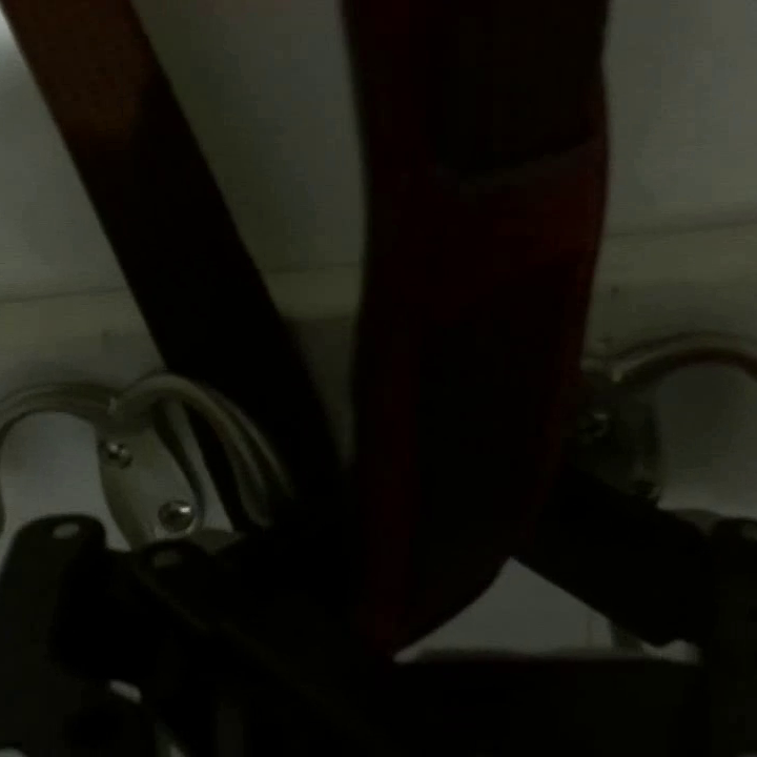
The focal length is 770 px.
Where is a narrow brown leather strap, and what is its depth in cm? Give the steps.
Pixel: (213, 322)
Edge pixels: (123, 269), (230, 218)
Size in the image = √((230 - 123)² + (269 - 218)²) = 119 px
Actual size ≈ 2.2 cm
Depth = focal length × actual size / size in the image = 770 × 2.2 / 119 = 14.2 cm
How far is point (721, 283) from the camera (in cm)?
13.4
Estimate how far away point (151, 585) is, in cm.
10.6
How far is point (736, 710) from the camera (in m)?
0.07
